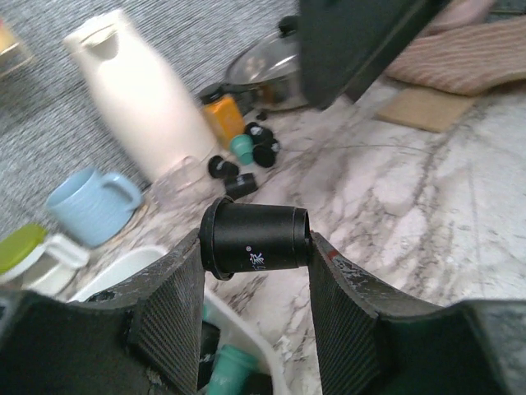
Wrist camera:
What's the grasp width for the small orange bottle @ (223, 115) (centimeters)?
5.2 cm
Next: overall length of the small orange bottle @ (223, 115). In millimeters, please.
86 mm
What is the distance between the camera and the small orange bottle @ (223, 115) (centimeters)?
49.4 cm
